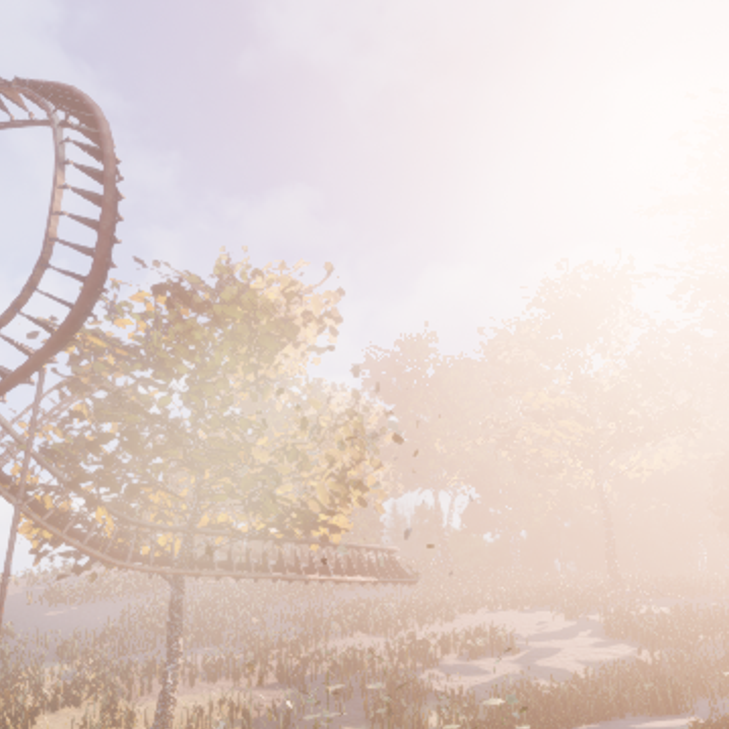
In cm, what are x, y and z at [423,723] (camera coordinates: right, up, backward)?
(255, -1435, -2726)

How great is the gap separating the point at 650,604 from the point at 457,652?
1661 centimetres

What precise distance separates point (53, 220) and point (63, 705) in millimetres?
25922

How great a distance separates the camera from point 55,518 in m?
28.1

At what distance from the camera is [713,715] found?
2234 cm

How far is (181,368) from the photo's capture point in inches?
1135

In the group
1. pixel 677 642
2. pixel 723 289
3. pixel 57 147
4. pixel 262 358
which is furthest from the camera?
pixel 723 289

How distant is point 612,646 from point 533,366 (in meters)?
25.2

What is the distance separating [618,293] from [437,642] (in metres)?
31.5

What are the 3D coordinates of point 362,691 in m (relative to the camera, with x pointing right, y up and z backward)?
(0.11, -14.60, -30.66)

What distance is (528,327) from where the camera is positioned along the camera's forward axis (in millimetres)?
54259

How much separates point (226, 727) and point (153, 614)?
2608cm

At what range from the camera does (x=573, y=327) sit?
51958 mm

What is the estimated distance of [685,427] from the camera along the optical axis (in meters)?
47.3

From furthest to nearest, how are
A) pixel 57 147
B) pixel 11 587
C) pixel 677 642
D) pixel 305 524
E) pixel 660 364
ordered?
pixel 11 587, pixel 660 364, pixel 677 642, pixel 305 524, pixel 57 147

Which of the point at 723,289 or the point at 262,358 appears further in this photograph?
the point at 723,289

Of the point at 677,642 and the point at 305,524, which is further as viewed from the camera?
the point at 677,642

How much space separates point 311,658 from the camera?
37.1 meters

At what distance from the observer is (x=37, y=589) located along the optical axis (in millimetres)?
69205

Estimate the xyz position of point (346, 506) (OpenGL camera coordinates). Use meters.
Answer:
(-0.59, -5.70, -27.26)

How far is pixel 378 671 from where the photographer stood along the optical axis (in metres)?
32.3

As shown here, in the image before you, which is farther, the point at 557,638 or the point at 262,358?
the point at 557,638

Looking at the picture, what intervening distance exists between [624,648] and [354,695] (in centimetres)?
1482
